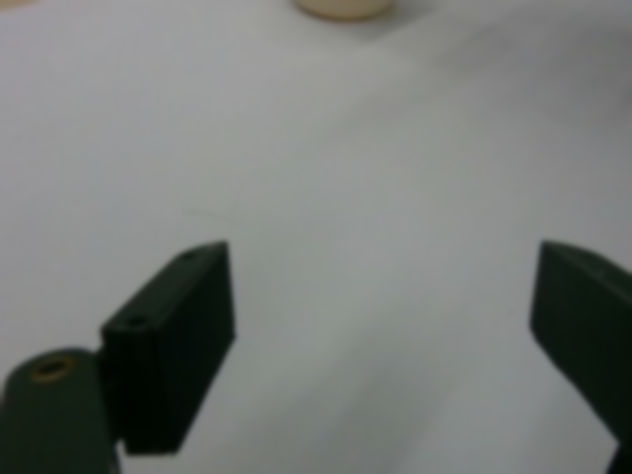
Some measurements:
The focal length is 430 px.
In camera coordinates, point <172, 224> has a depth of 21.8 centimetres.
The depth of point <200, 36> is 34.6 centimetres.
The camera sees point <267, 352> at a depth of 17.5 centimetres.
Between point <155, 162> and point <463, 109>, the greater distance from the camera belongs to point <463, 109>.
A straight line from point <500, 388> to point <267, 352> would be 9.5 centimetres long.
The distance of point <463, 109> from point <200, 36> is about 21.4 centimetres.
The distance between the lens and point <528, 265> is 20.6 centimetres.
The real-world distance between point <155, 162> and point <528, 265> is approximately 20.8 centimetres.
